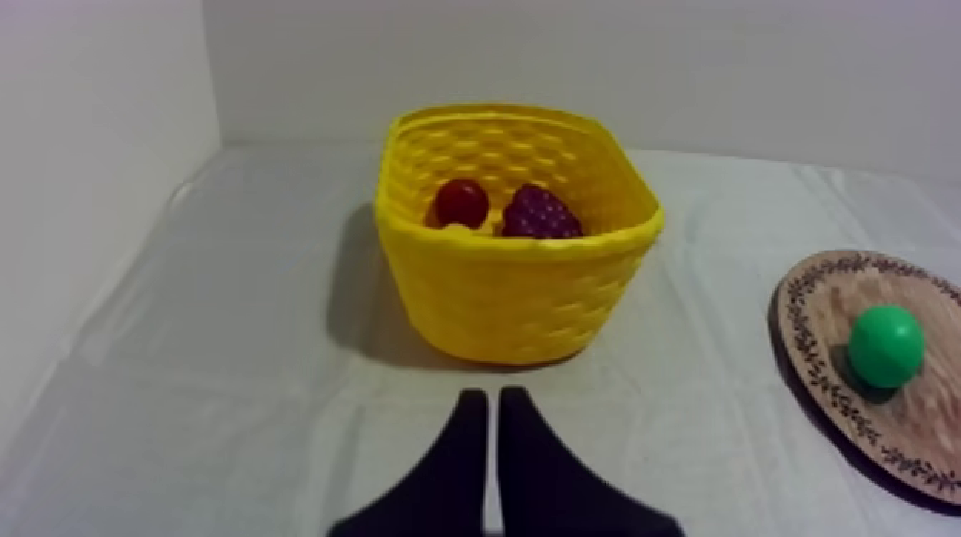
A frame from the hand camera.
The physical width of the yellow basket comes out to 0.169 m.
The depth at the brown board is 0.421 m.
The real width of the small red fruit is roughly 0.049 m.
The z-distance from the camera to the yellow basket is 0.323 m.
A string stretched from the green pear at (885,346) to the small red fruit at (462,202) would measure 0.369 m.
